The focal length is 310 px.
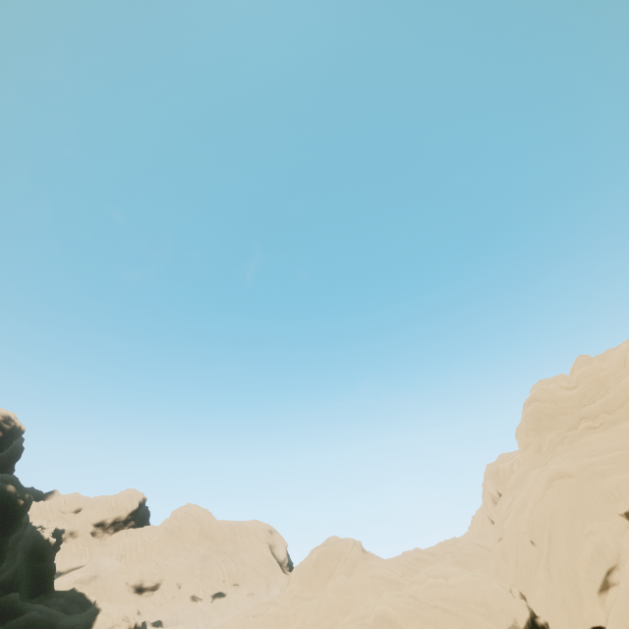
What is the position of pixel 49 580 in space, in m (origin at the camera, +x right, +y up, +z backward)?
(-41.37, -41.53, -49.12)

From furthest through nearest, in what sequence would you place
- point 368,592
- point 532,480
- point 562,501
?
point 368,592 > point 532,480 > point 562,501

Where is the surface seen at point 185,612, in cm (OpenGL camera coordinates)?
(-2571, -5934, -6256)

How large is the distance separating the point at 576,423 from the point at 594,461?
6.27 meters

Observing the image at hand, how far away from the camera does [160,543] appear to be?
258 feet

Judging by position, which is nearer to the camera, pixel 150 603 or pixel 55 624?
pixel 55 624

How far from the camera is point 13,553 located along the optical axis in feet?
129

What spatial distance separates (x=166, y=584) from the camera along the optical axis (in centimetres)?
6875

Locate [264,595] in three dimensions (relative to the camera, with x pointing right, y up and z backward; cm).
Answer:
(-1031, -5827, -6531)

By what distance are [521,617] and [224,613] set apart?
237ft

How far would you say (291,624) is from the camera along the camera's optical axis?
22125 mm

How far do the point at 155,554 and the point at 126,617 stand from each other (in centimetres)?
4817

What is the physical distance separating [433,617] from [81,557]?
310 ft

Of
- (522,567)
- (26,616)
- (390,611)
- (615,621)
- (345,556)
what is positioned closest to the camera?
(615,621)

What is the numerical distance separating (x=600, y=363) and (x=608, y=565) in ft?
56.8

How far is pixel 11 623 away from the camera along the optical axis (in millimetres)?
34438

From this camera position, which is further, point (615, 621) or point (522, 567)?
point (522, 567)

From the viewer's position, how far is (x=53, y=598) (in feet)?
146

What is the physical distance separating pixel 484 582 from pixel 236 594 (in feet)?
241

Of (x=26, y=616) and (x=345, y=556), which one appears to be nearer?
(x=345, y=556)

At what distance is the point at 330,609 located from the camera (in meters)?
18.7

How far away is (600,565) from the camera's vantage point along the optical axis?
12469 mm

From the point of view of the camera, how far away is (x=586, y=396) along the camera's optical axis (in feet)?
77.0
